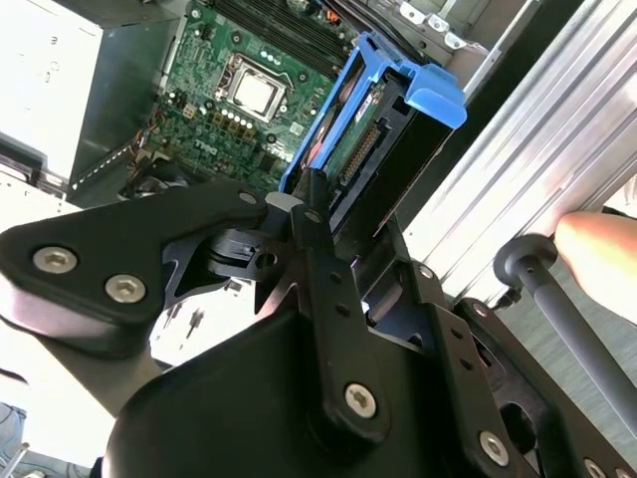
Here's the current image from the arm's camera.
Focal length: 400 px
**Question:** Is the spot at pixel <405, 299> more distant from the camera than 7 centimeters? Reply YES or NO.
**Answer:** YES

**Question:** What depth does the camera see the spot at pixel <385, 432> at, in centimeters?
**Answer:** 6.3 centimeters

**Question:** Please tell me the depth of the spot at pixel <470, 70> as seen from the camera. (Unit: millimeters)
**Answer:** 288 millimeters

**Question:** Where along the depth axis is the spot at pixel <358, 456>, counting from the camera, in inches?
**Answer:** 2.5 inches

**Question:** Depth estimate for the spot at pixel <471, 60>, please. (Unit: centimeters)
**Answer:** 30.9 centimeters

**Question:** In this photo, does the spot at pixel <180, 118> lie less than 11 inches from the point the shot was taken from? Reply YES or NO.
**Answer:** NO

